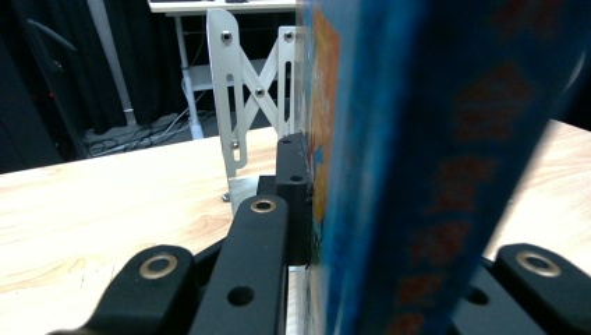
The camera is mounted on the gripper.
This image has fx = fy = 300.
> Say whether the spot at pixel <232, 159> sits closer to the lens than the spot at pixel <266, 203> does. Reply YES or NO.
NO
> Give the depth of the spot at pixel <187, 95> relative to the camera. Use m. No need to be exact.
1.54
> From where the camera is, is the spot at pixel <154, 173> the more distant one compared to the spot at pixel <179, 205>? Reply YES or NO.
YES
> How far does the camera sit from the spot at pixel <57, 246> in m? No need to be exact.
0.26
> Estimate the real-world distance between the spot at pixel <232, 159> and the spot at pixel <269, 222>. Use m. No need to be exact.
0.24
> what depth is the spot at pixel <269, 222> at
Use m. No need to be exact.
0.07
